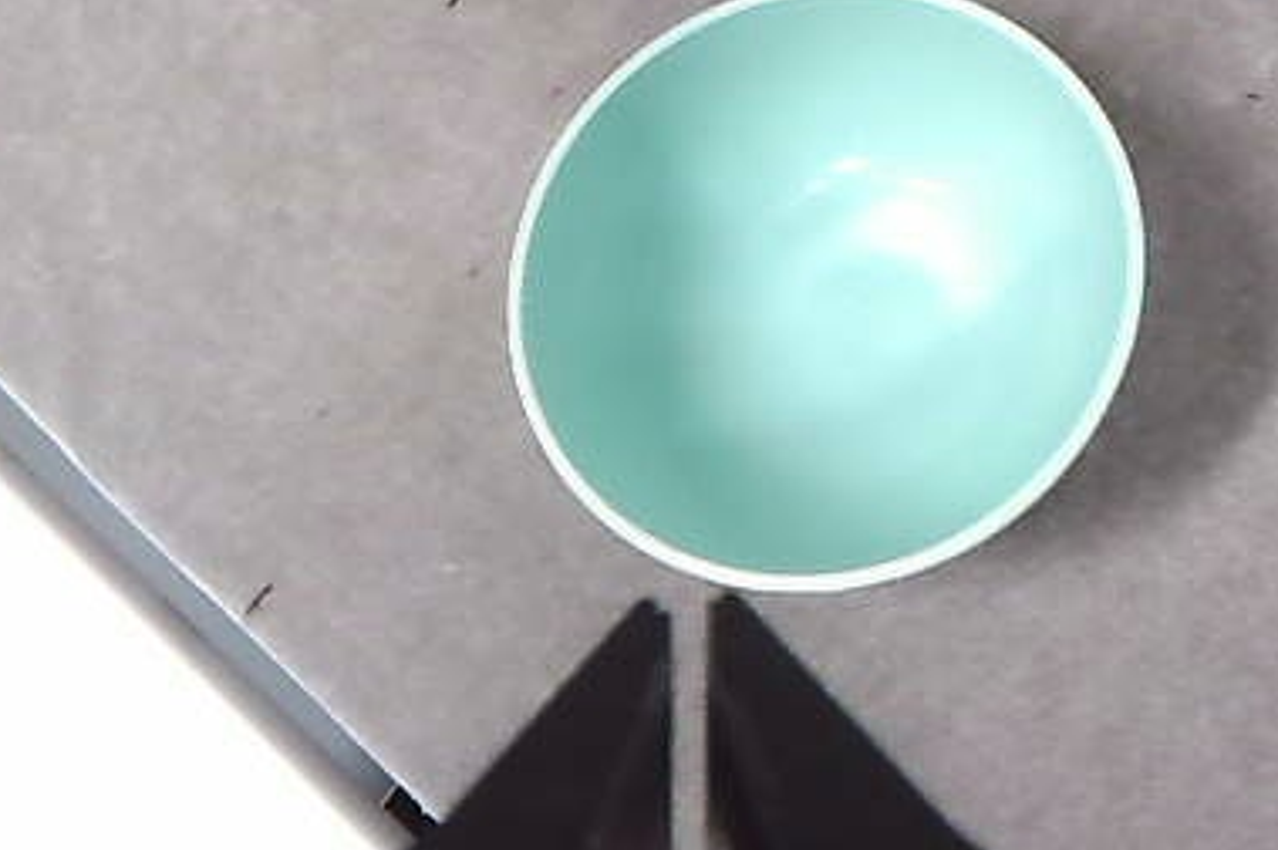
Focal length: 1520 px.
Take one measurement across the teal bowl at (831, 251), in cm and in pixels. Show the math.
True span ≈ 12.2 cm
Opposite edges: (510, 285), (1141, 285)
Apparent span = 1141 − 510 = 631 px
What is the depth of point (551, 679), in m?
0.330
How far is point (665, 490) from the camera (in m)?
0.306
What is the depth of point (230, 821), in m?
0.341
